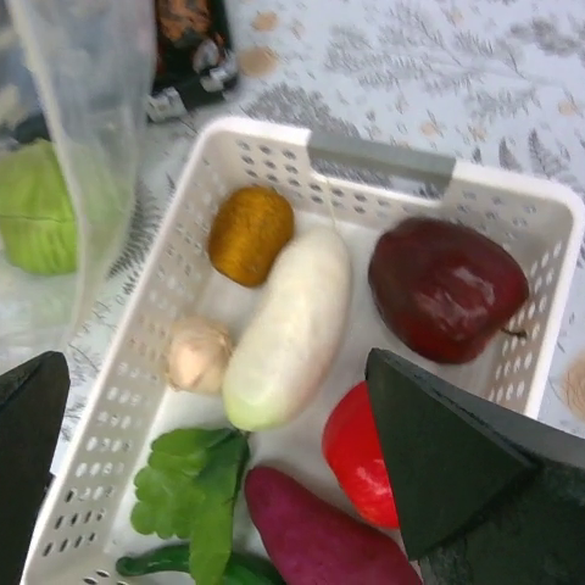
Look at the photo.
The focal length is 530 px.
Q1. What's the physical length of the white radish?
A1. roughly 12.6 centimetres

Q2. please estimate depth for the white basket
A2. roughly 27.2 centimetres

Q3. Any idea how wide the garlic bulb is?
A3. roughly 3.9 centimetres

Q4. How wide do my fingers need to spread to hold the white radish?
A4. roughly 5.1 centimetres

